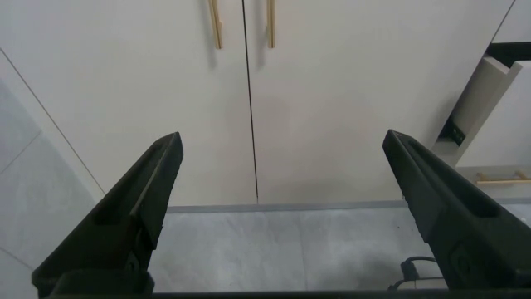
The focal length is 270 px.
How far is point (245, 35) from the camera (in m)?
0.42
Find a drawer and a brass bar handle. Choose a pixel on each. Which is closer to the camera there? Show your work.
Drawer: pixel (489, 121), depth ≈ 45.8 cm
Brass bar handle: pixel (216, 40), depth ≈ 38.9 cm
Depths: 38.9 < 45.8
Answer: brass bar handle
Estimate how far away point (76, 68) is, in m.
0.44
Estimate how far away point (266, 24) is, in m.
0.41
